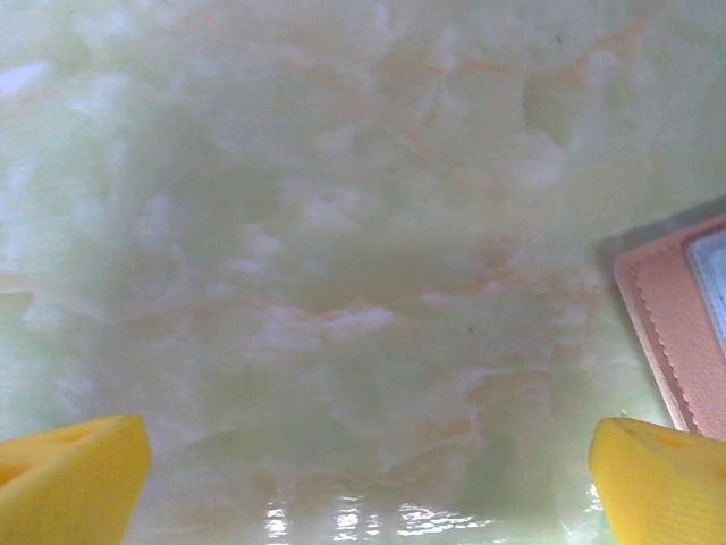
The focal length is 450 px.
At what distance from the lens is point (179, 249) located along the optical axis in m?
0.12

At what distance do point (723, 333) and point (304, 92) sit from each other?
0.12 meters

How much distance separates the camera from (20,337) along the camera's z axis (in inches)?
5.00

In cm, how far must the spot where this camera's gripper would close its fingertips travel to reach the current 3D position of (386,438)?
2.7

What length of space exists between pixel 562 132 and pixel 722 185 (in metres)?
0.04

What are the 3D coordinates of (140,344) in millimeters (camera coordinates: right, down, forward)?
(-62, 20, 124)

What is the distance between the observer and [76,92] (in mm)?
128

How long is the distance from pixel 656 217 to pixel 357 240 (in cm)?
7.7

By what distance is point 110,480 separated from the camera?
0.267 feet

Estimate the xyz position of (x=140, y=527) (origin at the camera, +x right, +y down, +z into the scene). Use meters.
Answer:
(-0.062, 0.071, 0.123)

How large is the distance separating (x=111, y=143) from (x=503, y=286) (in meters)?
0.12

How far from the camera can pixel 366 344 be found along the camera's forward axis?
119 millimetres

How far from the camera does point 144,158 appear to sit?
4.94 inches

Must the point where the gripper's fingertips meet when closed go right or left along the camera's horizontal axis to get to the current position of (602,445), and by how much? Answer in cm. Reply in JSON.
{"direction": "right", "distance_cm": 4.8}

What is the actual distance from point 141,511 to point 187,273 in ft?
0.22

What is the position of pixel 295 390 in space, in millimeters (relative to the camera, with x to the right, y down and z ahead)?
(-18, 32, 120)

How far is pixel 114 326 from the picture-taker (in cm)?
12.5

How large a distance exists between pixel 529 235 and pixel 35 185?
14.0 cm

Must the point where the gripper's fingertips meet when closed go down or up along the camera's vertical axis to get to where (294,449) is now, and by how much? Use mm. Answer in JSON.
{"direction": "down", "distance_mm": 18}

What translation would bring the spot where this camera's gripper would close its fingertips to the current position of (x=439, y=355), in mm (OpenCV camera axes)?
(19, -8, 22)

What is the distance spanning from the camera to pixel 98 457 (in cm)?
7.8

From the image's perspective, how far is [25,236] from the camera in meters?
0.13
